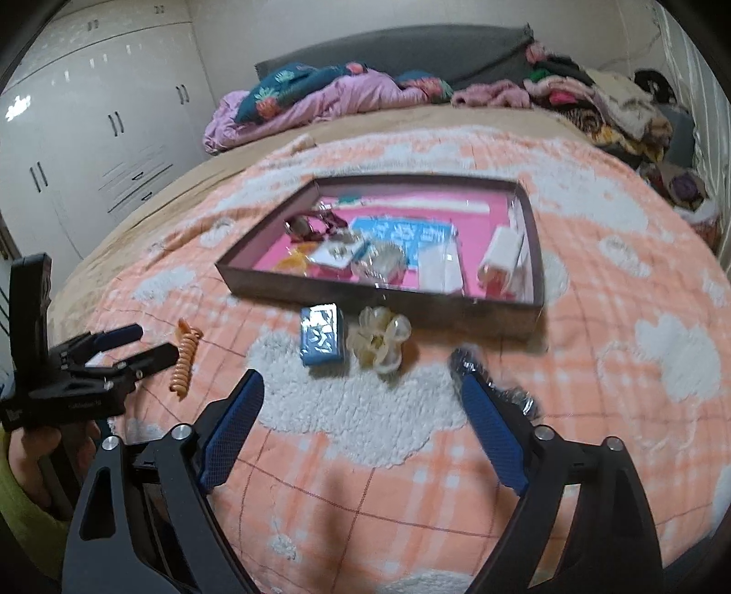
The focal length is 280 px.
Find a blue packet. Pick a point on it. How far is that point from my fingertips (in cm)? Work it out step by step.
Where the fingertips would meet: pixel (365, 377), depth ≈ 12.9 cm
Blue packet: pixel (321, 335), depth ≈ 20.2 cm
Ahead = object depth - fingertip depth = 20.2 - 12.9 = 7.3 cm
Right of the fingertips ≈ -3.1 cm
Down from the fingertips ≈ -1.1 cm
Straight-line distance = √(ahead² + right² + down²) = √(7.3² + (-3.1)² + (-1.1)²) = 8.0 cm
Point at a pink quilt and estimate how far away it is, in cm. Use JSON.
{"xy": [320, 105], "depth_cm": 124.2}
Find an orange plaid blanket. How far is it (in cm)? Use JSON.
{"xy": [594, 329], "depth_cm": 16.7}
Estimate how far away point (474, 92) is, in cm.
105.8
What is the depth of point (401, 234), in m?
0.299
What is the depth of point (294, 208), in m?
0.375
